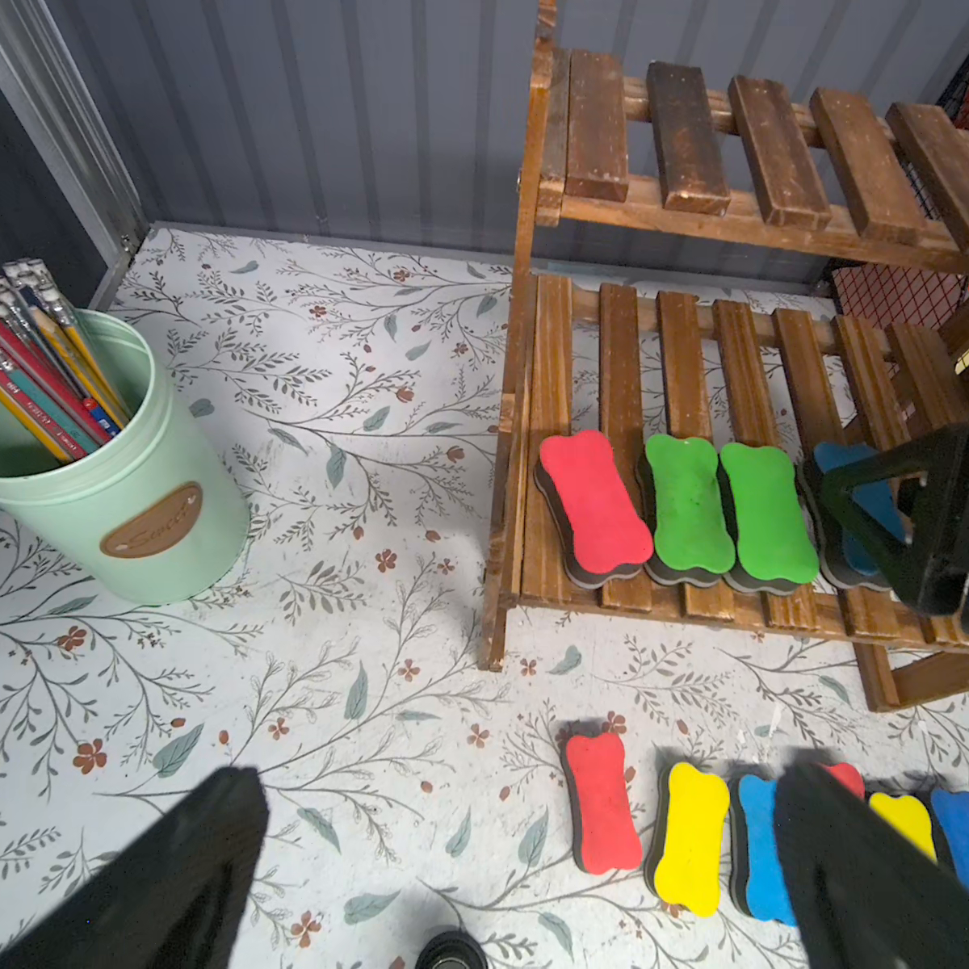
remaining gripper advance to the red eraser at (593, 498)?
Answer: 6.5 inches
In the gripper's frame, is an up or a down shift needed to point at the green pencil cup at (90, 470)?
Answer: down
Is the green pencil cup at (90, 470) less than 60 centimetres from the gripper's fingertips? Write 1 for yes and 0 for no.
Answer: 1
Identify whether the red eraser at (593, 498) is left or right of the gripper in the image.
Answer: right
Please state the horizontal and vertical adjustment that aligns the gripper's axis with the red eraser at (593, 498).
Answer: 1.5 inches right / 1.3 inches down
